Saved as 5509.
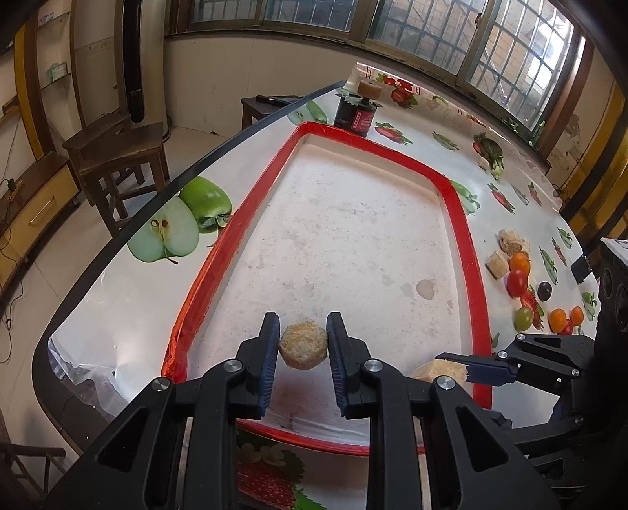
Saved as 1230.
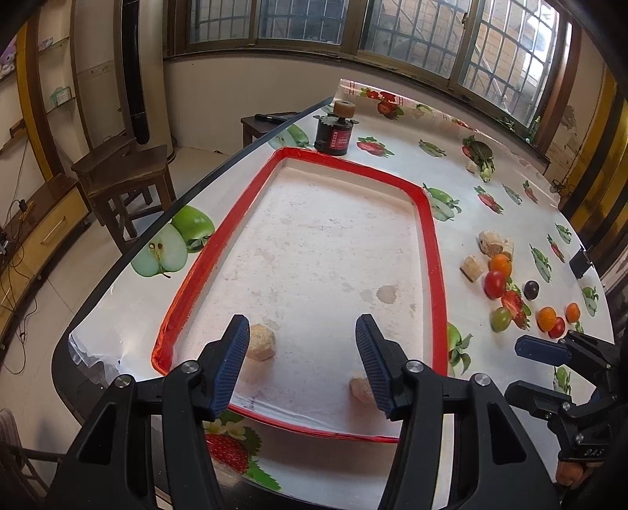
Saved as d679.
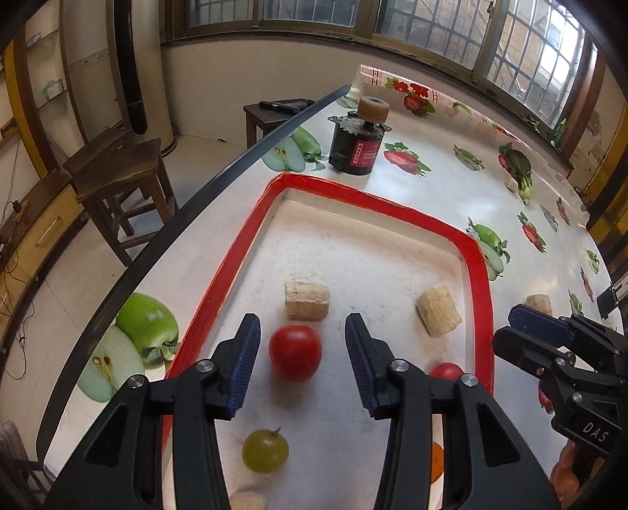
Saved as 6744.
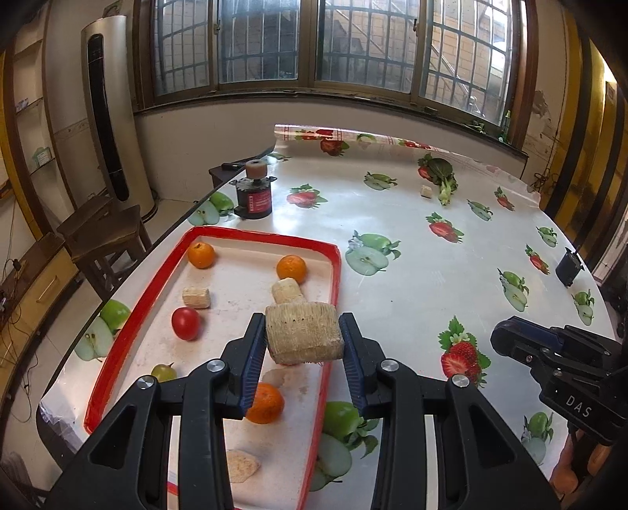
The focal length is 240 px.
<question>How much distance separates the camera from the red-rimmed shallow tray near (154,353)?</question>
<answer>Around 20.5 cm.</answer>
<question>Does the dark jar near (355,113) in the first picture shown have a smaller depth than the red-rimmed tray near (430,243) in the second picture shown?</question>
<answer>No.</answer>
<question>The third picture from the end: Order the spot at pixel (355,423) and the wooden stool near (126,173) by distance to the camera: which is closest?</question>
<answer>The spot at pixel (355,423).</answer>
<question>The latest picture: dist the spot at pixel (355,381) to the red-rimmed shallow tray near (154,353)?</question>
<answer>Around 22.2 cm.</answer>
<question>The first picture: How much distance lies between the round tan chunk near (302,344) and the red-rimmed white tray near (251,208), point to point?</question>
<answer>Around 10.8 cm.</answer>
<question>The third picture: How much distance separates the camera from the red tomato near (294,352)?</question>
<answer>Around 12.4 cm.</answer>
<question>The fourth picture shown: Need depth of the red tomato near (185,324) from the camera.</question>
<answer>Around 21.1 cm.</answer>
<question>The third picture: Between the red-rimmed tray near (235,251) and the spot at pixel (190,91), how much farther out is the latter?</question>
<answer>Around 116.3 cm.</answer>
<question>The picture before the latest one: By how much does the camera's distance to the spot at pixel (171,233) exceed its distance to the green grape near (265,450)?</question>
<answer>Around 8.3 cm.</answer>
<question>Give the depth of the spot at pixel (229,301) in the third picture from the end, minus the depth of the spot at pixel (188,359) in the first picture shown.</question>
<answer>6.9 cm.</answer>
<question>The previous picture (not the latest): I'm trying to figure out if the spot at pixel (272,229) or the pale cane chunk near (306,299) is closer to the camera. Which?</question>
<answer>The pale cane chunk near (306,299).</answer>
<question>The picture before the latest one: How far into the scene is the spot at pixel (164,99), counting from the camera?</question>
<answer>Around 124.7 cm.</answer>
